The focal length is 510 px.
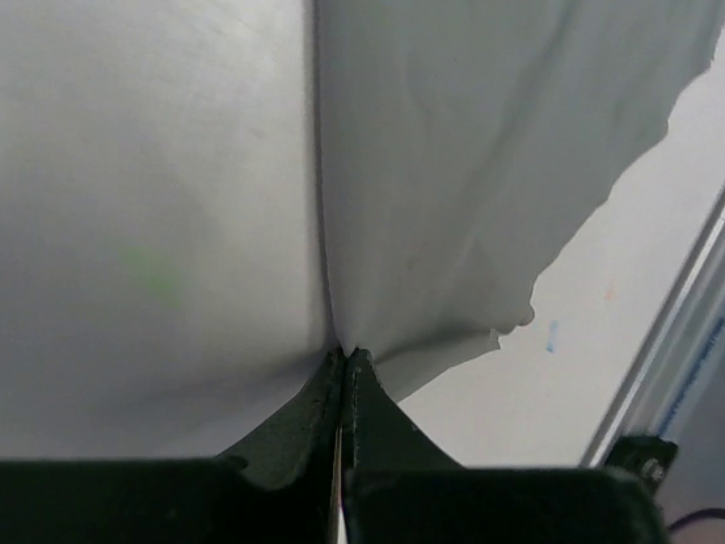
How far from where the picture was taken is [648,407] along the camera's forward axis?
11.19 inches

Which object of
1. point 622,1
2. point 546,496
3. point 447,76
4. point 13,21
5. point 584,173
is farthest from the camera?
point 584,173

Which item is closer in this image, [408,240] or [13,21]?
[13,21]

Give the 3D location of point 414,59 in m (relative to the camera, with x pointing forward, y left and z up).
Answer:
(0.127, -0.013, 0.053)

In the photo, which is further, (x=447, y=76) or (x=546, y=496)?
(x=447, y=76)

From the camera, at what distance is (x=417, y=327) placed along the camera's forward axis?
0.529 feet

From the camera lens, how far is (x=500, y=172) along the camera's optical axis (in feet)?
0.518

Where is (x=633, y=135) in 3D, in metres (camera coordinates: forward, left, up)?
(0.189, -0.103, 0.052)

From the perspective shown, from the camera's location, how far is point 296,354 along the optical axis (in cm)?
14.3

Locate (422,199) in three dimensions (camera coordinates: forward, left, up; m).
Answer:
(0.145, -0.017, 0.020)

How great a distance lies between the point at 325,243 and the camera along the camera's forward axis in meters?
0.133

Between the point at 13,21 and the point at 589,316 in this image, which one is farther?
the point at 589,316

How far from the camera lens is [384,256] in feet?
0.474

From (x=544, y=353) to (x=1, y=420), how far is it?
0.184m

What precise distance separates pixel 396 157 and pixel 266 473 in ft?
0.298

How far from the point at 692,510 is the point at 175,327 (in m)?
0.469

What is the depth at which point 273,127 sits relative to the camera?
0.116 m

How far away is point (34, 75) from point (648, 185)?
0.211 meters

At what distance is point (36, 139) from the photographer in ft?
0.307

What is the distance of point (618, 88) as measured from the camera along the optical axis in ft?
0.573

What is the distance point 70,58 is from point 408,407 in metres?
0.139

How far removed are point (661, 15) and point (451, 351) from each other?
0.453 ft

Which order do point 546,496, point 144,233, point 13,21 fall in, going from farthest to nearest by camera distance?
point 144,233, point 13,21, point 546,496
